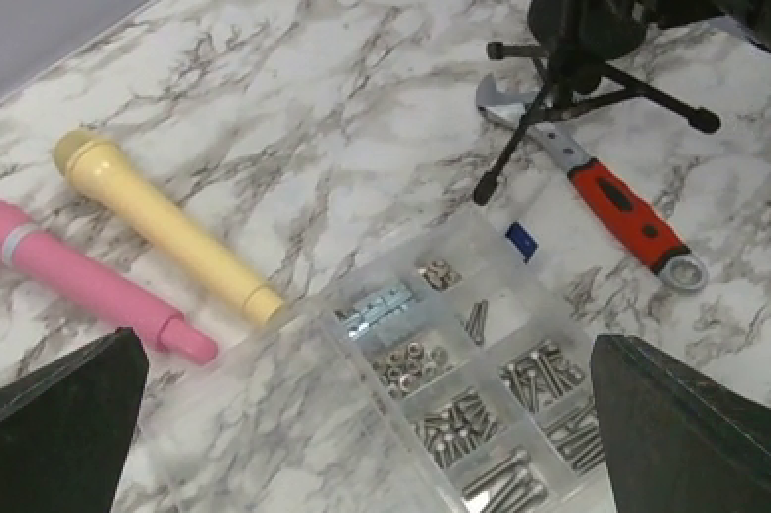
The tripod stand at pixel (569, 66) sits 43.9 cm from the gripper's fingertips.
